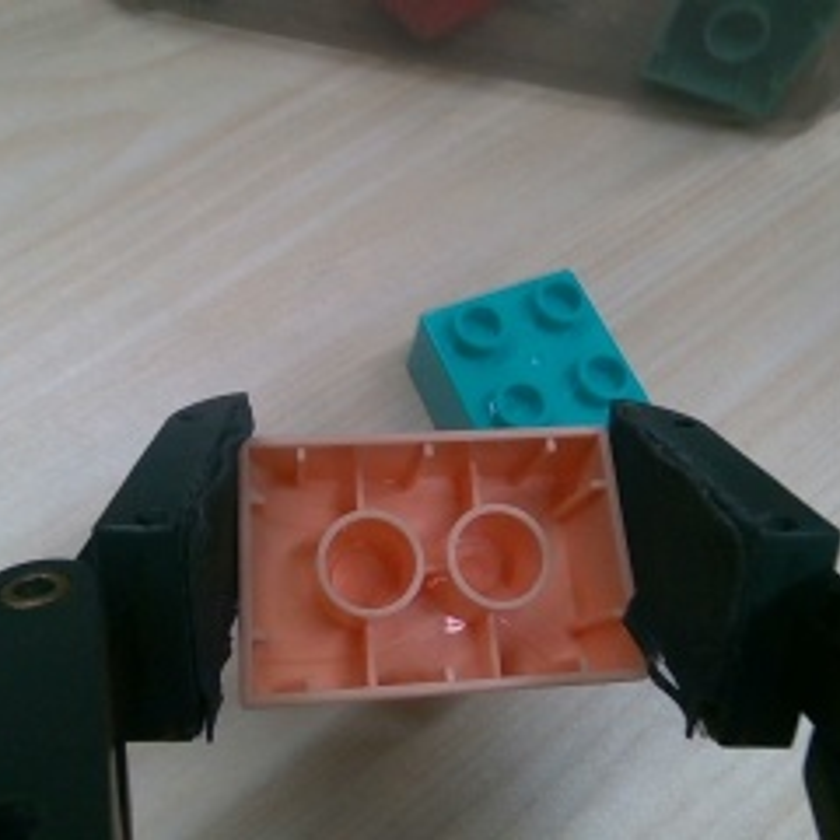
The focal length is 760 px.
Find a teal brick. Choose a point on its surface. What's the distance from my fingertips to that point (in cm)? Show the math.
Where the fingertips would meet: at (428, 471), depth ≈ 11.4 cm
Teal brick: at (519, 365), depth ≈ 13.3 cm
Ahead = object depth − fingertip depth = 13.3 − 11.4 = 1.9 cm
Right of the fingertips ≈ 1.8 cm
Down from the fingertips ≈ -1.7 cm
Total distance = √(ahead² + right² + down²) = √(1.9² + 1.8² + (-1.7)²) = 3.1 cm
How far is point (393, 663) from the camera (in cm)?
8.3
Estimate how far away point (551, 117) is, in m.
0.185
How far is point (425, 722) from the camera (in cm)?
12.6
